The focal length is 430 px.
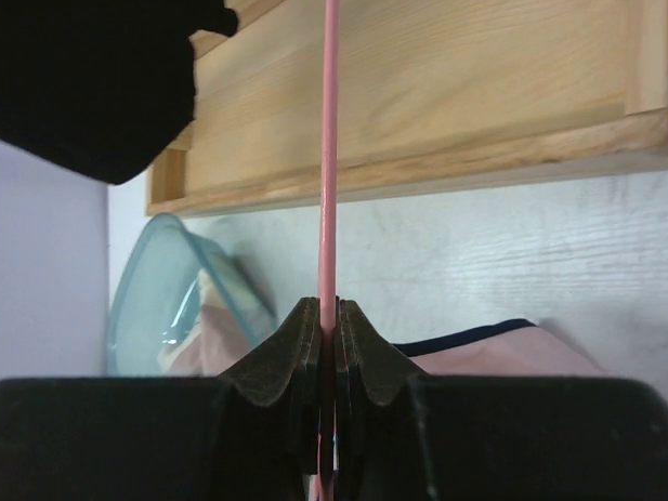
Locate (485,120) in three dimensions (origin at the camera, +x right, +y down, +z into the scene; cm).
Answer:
(10.1, -8.6, 28.2)

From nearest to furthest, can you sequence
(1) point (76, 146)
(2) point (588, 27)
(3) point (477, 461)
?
(3) point (477, 461) → (2) point (588, 27) → (1) point (76, 146)

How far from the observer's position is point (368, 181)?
293mm

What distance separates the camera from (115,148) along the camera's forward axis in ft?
1.029

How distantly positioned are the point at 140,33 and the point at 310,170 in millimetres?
176

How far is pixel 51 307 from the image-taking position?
78.0cm

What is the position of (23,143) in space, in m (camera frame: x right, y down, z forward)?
(-0.216, -0.074, 0.289)

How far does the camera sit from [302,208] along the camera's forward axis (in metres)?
0.419

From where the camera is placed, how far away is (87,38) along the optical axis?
28.7 centimetres

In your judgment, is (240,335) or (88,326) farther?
(88,326)

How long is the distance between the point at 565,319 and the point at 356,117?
226mm

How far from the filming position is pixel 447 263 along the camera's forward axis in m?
0.304

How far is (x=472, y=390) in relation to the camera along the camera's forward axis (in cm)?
3.2

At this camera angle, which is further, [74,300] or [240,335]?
[74,300]

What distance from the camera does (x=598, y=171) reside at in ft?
0.749

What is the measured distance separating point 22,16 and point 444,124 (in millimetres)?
284

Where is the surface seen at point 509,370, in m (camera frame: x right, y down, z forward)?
(0.108, 0.074, 0.263)

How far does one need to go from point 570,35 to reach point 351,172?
155 mm

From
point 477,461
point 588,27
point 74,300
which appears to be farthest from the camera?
point 74,300

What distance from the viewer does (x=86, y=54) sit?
0.947 feet

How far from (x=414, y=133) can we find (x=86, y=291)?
75.9 cm

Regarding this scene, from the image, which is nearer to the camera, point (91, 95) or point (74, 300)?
point (91, 95)

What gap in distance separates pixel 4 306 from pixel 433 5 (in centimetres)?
82.2
